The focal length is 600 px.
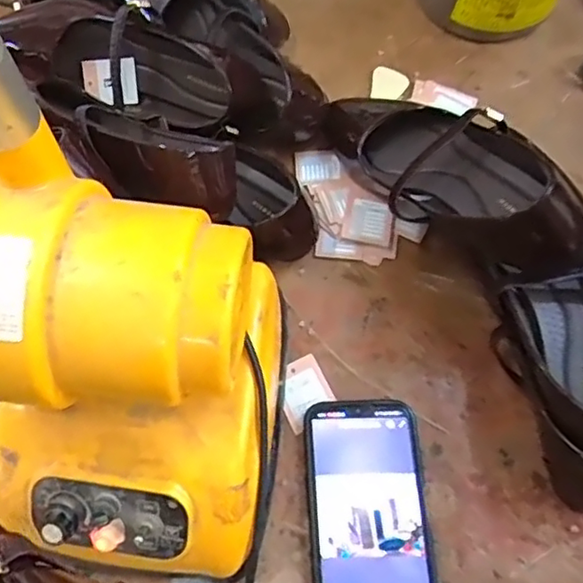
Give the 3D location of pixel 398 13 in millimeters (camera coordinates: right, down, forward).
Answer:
(110, -288, 616)

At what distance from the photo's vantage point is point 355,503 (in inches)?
16.68

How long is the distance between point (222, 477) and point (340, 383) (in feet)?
0.438

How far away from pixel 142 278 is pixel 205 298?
0.031 meters

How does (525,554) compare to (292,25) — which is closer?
(525,554)

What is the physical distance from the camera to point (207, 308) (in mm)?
285

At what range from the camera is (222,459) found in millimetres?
372

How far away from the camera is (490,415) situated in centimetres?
45.5

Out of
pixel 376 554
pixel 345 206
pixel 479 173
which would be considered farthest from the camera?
pixel 345 206

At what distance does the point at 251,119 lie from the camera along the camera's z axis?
54.4 centimetres

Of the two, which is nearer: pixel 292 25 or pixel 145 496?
pixel 145 496

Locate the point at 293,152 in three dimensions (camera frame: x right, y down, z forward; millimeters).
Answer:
(2, -128, 547)

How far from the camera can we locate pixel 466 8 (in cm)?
57.0

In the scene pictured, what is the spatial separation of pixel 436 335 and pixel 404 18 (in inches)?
13.37

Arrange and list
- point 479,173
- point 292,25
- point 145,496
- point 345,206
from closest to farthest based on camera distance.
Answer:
point 145,496 → point 479,173 → point 345,206 → point 292,25

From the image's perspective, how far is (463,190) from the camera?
45.5 cm

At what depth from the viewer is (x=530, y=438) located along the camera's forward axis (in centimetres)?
44.8

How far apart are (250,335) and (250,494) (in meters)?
0.098

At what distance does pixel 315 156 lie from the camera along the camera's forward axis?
1.769 ft

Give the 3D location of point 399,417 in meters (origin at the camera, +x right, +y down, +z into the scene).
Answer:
(0.076, 0.089, 0.446)

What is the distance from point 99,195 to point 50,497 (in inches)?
7.59

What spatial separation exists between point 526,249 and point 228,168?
0.682 ft
